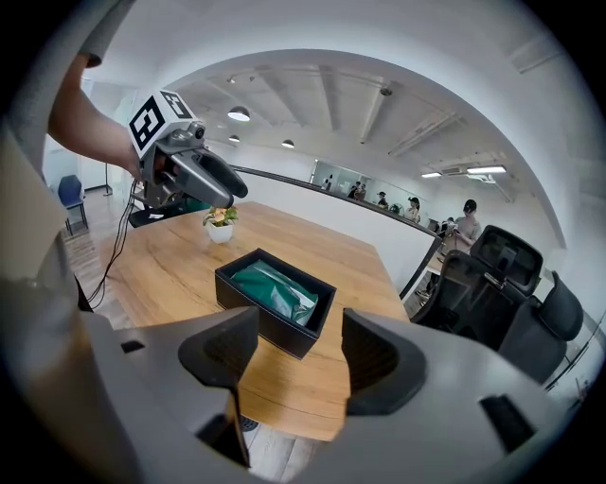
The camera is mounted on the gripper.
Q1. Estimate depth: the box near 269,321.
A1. Around 20.7 cm.

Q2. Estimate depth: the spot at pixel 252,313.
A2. Around 10.2 cm.

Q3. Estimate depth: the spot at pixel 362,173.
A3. Around 521.4 cm.

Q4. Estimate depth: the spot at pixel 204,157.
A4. Around 17.4 cm.

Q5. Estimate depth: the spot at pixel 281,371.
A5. Around 18.8 cm.

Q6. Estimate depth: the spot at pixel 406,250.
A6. Around 95.3 cm.

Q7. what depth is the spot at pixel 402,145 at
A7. Around 387.5 cm.

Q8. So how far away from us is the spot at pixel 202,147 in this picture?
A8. Around 17.7 cm.

